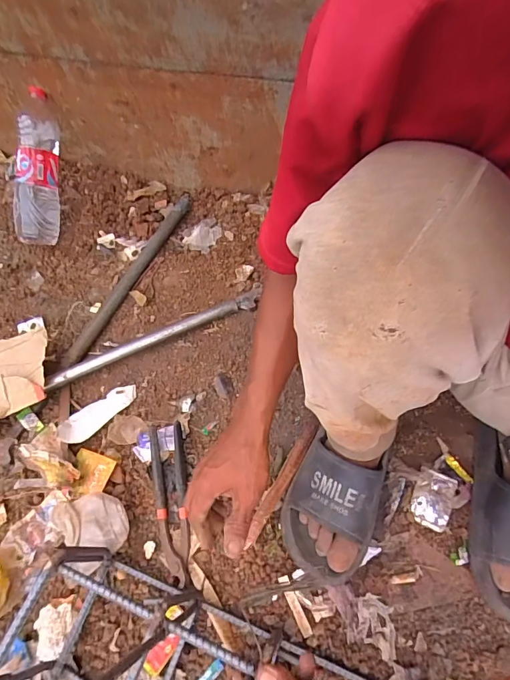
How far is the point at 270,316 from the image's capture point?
1.402 feet

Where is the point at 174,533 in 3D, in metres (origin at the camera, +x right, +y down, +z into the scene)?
(-0.112, 0.270, 0.561)

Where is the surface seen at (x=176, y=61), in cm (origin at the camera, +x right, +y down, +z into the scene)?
(-13.6, -48.3, 69.7)

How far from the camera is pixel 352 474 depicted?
504 millimetres

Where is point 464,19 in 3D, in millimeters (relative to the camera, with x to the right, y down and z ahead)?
(71, -108, 135)

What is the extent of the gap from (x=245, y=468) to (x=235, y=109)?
638 millimetres

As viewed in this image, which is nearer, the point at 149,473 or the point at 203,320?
the point at 149,473

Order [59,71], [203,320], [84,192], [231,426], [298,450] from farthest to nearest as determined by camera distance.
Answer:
[84,192] → [59,71] → [203,320] → [298,450] → [231,426]

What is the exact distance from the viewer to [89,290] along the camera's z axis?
81.3 cm

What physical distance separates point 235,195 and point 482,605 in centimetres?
80.5

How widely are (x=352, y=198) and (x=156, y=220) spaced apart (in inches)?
30.28

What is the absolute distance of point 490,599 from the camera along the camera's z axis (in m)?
0.480

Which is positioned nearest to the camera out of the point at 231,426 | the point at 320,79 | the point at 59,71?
the point at 320,79

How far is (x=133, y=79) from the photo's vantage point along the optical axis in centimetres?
75.3

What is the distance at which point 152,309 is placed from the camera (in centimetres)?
76.1

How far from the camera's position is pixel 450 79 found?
0.152 metres

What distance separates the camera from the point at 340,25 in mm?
158

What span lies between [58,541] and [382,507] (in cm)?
45.8

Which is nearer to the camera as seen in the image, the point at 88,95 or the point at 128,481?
the point at 128,481

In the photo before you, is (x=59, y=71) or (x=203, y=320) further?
(x=59, y=71)

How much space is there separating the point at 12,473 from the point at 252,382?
44.9cm

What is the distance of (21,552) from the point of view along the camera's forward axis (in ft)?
1.853

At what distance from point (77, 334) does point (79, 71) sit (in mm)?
516
